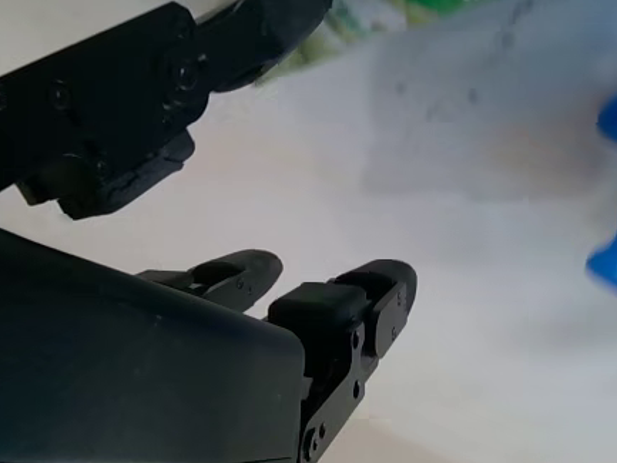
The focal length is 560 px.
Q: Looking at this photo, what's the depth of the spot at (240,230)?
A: 15.0 inches
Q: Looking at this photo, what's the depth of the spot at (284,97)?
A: 10.7 inches
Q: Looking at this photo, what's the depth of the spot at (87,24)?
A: 10.8 inches
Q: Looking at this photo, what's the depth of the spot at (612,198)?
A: 10.5 inches
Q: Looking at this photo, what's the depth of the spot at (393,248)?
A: 13.7 inches
